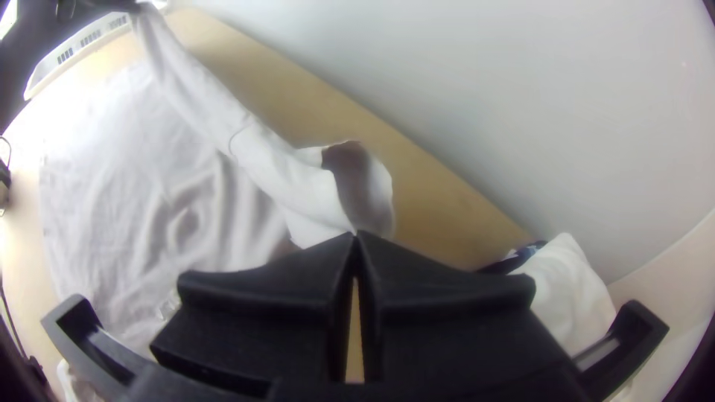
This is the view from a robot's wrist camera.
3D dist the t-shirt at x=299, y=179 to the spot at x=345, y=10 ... 43.6 cm
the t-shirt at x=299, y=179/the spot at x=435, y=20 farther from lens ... The spot at x=435, y=20
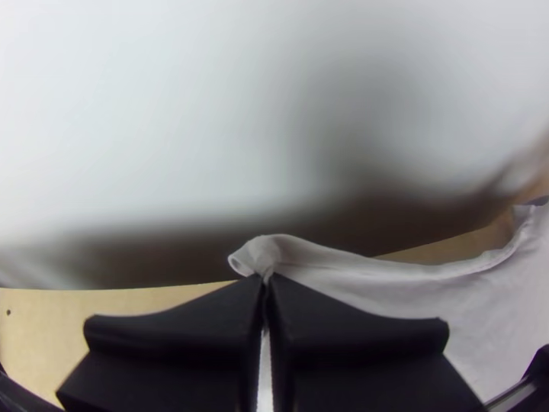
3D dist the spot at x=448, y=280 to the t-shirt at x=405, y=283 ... 7.3 cm
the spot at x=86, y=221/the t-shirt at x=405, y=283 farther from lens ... The spot at x=86, y=221
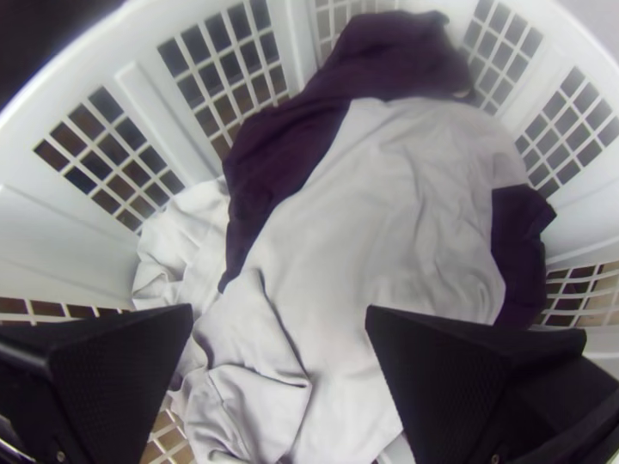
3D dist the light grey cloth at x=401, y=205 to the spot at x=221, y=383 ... 19.3 cm
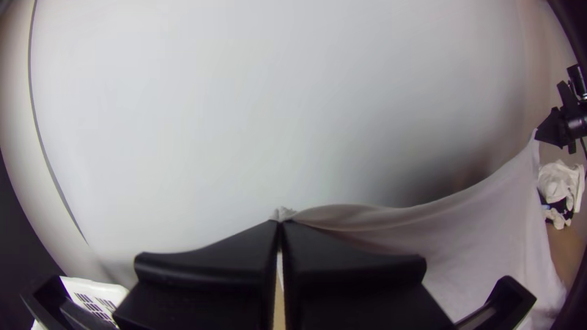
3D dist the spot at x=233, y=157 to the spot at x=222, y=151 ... 2.2 cm
